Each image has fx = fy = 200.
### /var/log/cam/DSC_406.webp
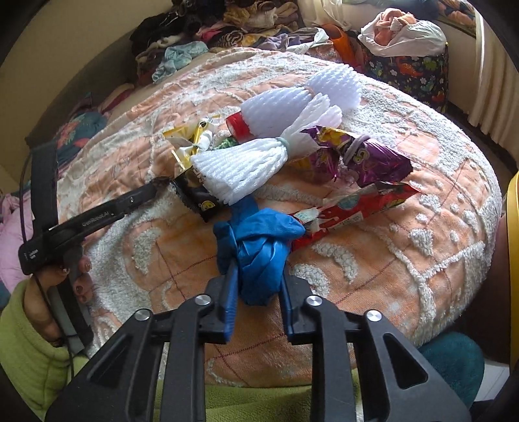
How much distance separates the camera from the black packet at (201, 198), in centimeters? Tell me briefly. 15.2 centimeters, roughly.
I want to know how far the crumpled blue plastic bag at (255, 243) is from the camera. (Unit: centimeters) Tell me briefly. Approximately 10.8 centimeters.
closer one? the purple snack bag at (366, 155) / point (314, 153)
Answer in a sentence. The purple snack bag at (366, 155) is closer to the camera.
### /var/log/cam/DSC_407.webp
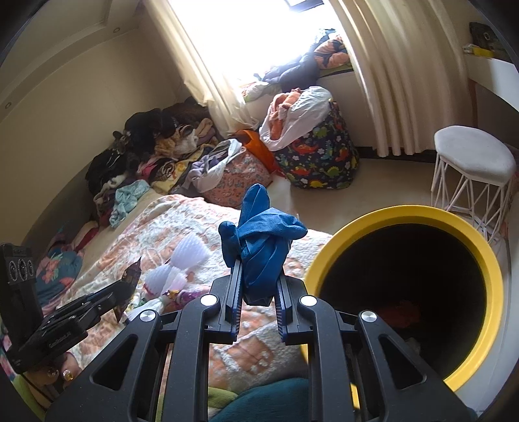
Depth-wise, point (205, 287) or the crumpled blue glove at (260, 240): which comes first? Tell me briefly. The crumpled blue glove at (260, 240).
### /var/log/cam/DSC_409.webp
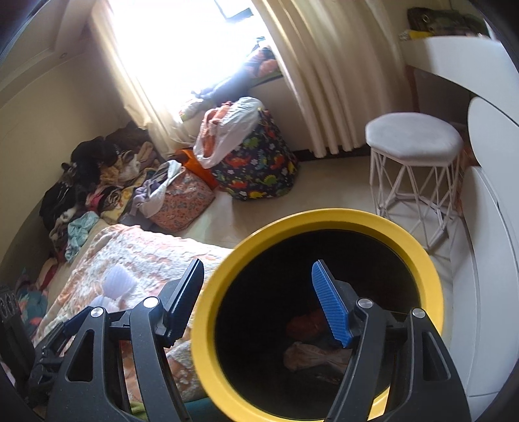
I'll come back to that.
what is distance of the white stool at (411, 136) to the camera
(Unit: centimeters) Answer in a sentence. It's 41.8 centimeters away.
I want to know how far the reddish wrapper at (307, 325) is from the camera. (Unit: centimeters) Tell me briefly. Maybe 33.3 centimeters.
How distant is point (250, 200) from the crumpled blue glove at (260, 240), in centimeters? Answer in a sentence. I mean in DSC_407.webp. They're about 4.9 centimeters apart.
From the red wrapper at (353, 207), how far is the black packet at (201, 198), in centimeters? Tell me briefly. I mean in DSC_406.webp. Best guess: 11.1 centimeters.
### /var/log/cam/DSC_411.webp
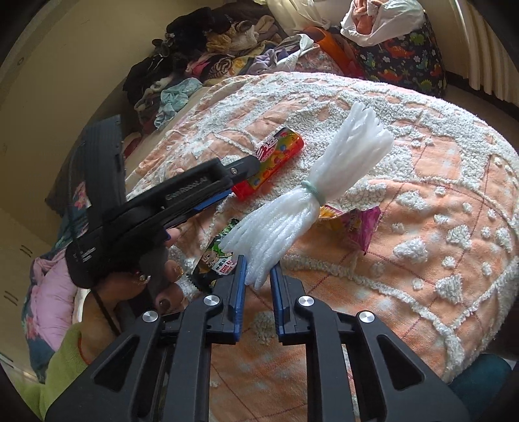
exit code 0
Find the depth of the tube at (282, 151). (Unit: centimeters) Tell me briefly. Close to 19.5 centimeters.
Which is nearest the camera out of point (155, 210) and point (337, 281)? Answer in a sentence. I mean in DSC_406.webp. Point (337, 281) is closest.
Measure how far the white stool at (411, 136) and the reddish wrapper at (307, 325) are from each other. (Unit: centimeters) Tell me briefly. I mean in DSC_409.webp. 57.4 centimeters or so.
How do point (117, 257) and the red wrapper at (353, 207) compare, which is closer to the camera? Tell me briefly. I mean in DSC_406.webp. The red wrapper at (353, 207).
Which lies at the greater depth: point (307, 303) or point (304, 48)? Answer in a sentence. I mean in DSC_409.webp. Point (304, 48) lies farther out.
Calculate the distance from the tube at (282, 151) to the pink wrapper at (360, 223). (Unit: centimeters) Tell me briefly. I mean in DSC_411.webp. Close to 11.5 centimeters.
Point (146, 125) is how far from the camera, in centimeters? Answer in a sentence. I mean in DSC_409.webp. The depth is 160.8 centimeters.
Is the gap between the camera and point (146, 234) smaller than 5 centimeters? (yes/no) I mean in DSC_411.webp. No.
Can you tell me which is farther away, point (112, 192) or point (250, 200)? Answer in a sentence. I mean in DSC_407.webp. Point (112, 192) is the more distant one.
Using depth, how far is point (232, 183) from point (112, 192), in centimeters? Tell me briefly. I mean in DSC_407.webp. Around 104.4 centimeters.
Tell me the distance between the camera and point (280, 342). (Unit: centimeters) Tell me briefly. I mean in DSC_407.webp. 22.0 centimeters or so.
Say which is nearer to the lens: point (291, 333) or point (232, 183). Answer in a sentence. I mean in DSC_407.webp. Point (291, 333) sits closer.
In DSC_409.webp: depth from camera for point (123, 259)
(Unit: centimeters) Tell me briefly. About 42.2 centimeters.
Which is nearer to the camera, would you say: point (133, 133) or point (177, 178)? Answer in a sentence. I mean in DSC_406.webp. Point (177, 178) is closer to the camera.
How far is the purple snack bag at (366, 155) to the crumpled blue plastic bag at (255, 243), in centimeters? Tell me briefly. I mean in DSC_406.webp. Looks like 9.6 centimeters.
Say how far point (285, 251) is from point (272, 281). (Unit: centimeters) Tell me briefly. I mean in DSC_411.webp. About 2.1 centimeters, straight-line.
